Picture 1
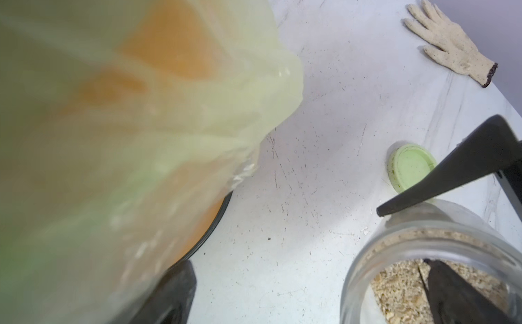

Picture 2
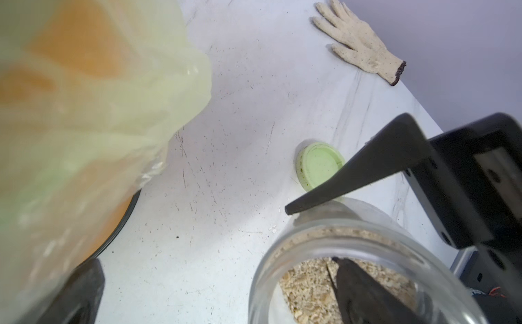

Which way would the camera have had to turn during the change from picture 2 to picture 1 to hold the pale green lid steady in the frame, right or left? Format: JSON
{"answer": "right"}

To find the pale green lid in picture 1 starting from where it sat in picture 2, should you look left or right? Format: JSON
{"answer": "right"}

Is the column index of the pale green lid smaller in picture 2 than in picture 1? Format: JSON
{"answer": "yes"}

